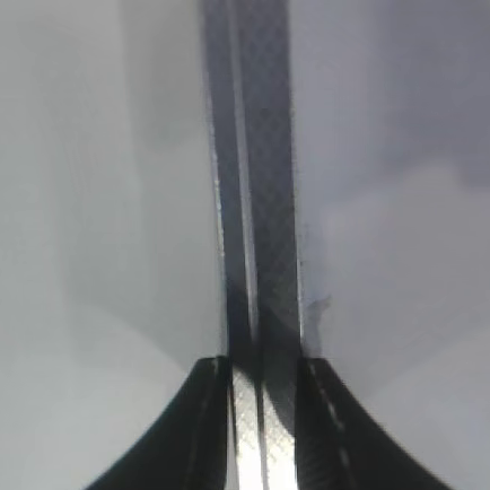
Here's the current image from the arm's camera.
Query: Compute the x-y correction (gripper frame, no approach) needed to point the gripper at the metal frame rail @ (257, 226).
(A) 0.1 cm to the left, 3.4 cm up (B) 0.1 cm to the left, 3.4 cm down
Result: (A)
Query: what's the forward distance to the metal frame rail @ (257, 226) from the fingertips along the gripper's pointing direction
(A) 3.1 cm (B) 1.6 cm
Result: (B)
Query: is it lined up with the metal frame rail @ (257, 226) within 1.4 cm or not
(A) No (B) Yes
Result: (A)
